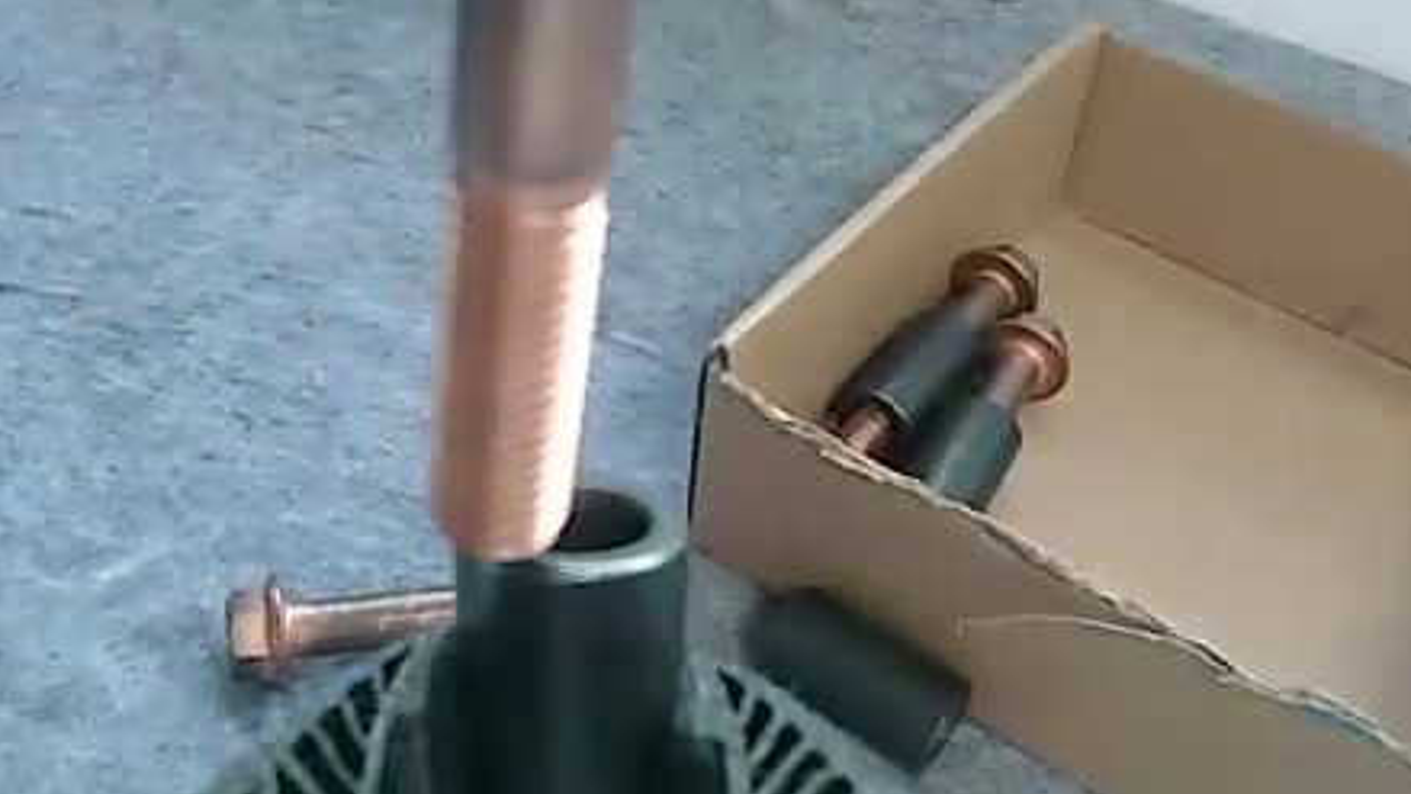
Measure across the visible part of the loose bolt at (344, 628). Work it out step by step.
Actual size ≈ 3.5 cm
Endpoints: (226, 628), (425, 628)
Size in the image = 425 - 226 = 199 px
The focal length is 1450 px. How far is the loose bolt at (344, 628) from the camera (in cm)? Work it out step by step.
Depth = focal length * actual size / size in the image = 1450 * 3.5 / 199 = 25.5 cm
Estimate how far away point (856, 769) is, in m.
0.108
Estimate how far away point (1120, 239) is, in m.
0.367
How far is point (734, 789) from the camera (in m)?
0.107
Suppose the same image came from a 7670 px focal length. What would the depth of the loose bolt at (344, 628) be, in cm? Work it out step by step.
Depth = focal length * actual size / size in the image = 7670 * 3.5 / 199 = 134.9 cm
